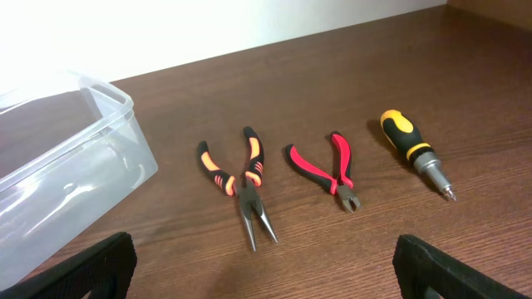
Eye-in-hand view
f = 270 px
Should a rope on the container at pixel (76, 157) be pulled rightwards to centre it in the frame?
yes
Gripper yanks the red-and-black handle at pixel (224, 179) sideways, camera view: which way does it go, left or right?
right
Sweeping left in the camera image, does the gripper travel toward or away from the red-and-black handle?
toward
